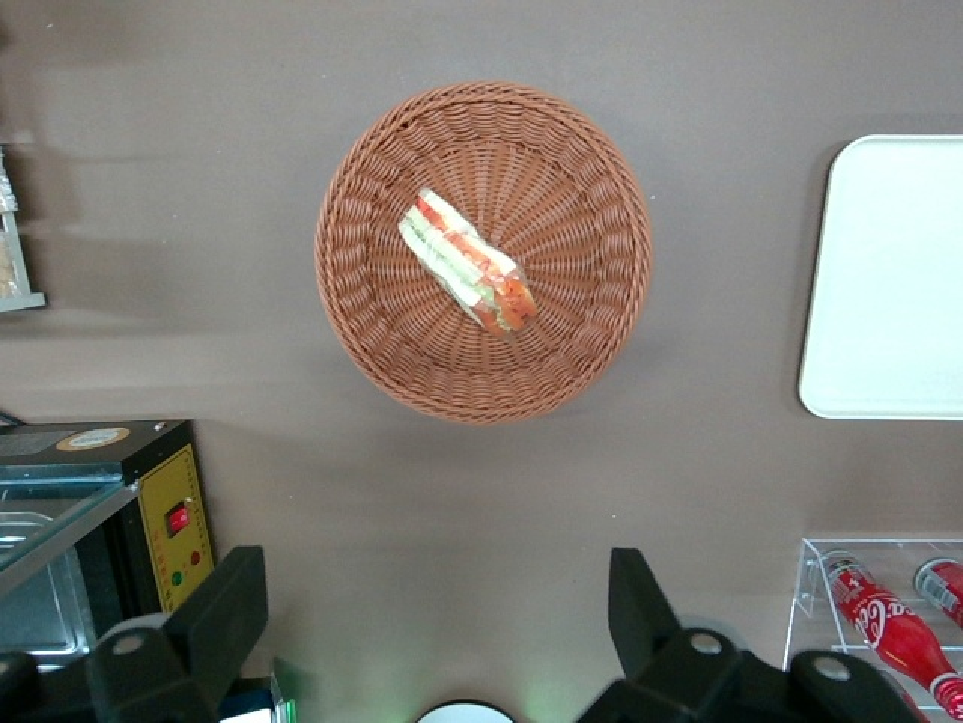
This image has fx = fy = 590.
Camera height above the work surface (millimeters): 570
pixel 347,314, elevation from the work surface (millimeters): 48
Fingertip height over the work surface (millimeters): 425
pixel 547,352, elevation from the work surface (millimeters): 15
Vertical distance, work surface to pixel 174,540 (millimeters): 68
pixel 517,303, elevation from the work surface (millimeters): 115
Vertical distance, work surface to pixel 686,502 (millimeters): 0
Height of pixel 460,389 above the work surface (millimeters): 32
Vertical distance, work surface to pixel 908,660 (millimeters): 136
